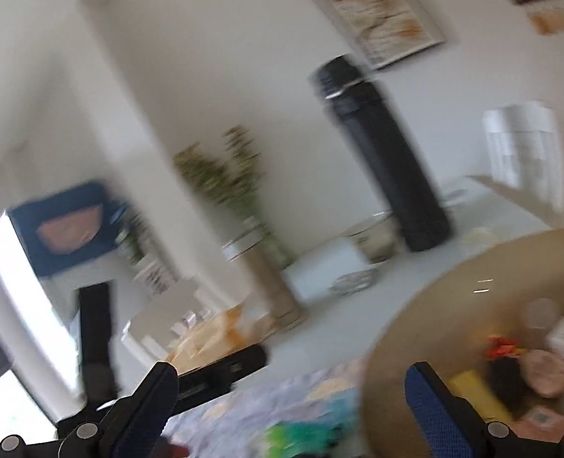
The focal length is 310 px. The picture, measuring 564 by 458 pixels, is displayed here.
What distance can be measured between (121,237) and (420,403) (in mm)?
1265

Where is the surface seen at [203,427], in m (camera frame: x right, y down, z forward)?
(-0.119, 0.287, 0.375)

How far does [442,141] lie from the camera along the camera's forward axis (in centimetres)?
88.7

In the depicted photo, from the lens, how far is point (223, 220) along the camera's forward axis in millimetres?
1072

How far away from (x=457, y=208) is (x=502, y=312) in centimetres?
46.2

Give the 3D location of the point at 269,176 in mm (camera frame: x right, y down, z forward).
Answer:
(-44, -185, 1072)

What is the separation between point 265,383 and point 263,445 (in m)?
0.129

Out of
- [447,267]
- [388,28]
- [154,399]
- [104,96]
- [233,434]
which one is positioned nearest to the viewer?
[154,399]

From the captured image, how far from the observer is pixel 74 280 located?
1036 mm

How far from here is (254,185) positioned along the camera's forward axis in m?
1.091

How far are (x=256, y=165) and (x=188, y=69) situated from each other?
476 mm

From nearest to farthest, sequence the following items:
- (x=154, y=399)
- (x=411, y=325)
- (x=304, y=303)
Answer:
(x=154, y=399) → (x=411, y=325) → (x=304, y=303)

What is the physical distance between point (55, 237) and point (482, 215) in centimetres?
140.0

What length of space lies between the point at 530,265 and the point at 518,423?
0.169 meters

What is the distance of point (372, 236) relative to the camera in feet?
1.949

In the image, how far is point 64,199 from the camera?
110.9 cm

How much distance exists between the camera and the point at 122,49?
3.352 ft

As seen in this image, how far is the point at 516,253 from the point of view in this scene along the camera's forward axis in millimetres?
247

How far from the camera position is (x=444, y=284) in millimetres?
274

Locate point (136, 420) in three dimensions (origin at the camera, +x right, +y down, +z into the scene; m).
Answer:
(-0.043, 0.053, 0.069)

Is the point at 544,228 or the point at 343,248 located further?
the point at 343,248

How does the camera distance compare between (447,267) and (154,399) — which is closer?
(154,399)

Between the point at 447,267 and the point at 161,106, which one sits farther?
the point at 161,106
